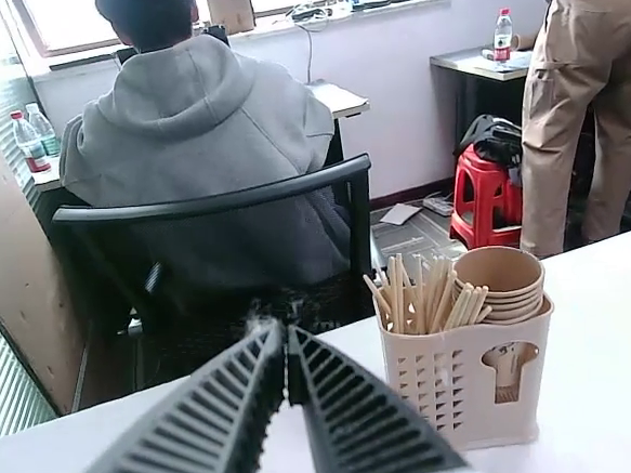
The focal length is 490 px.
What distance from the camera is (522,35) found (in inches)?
94.35

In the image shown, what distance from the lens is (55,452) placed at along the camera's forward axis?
559mm

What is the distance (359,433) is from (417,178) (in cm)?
260.1

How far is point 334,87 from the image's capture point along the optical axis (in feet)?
6.822

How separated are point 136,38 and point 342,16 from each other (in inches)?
54.75

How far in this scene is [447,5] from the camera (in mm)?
2282

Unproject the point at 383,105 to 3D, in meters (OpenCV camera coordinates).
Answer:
(0.329, -0.632, 2.377)

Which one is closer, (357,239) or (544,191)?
(357,239)

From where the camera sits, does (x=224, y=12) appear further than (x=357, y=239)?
Yes

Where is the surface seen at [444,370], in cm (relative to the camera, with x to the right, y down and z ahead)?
(11.1, 11.6, 42.1)

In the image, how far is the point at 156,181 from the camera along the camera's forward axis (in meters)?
0.942

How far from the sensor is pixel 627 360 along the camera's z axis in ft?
1.767

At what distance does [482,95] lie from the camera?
231.2cm

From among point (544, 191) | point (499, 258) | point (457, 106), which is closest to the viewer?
point (499, 258)

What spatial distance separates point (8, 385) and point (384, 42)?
1.962 meters

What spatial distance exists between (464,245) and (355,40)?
1.034 meters

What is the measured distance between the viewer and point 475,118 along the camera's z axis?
2339mm

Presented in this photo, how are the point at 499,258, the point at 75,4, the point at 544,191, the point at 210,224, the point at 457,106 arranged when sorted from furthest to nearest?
the point at 457,106 > the point at 75,4 > the point at 544,191 > the point at 210,224 > the point at 499,258

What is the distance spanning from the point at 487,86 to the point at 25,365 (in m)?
2.102

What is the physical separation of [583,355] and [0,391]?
1105 mm

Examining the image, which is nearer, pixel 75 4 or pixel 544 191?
pixel 544 191

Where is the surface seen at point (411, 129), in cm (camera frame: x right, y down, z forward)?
(48.5, -54.0, 247.9)

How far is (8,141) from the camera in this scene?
154.4 cm
